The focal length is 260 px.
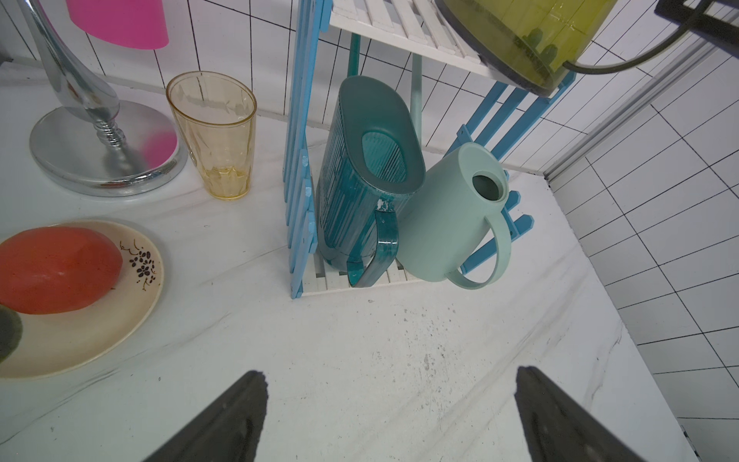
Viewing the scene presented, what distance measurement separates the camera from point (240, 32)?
1.319 feet

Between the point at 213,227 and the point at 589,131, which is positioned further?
the point at 589,131

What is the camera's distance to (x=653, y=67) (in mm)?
562

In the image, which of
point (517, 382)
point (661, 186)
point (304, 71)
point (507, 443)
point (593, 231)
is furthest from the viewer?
point (593, 231)

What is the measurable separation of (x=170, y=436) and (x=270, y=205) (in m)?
0.270

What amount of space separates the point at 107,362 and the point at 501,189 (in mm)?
459

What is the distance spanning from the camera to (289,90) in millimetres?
481

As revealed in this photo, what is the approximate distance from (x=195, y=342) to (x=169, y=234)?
5.28 inches

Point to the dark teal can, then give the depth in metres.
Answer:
(360, 179), 0.231 metres

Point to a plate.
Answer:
[79,320]

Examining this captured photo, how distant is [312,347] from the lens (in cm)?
32.8

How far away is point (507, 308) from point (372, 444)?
322mm

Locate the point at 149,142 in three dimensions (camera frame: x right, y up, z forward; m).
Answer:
(-0.315, 0.113, 0.353)

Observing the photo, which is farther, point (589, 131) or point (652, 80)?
point (589, 131)

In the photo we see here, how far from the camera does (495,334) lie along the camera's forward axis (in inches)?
17.60

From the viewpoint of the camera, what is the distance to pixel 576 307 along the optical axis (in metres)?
0.565

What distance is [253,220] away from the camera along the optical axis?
0.378m

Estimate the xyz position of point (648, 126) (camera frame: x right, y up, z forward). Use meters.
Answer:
(0.610, 0.224, 0.586)

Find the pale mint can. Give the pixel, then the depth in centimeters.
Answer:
[447,224], 33.2 centimeters

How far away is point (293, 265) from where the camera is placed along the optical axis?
1.143 ft
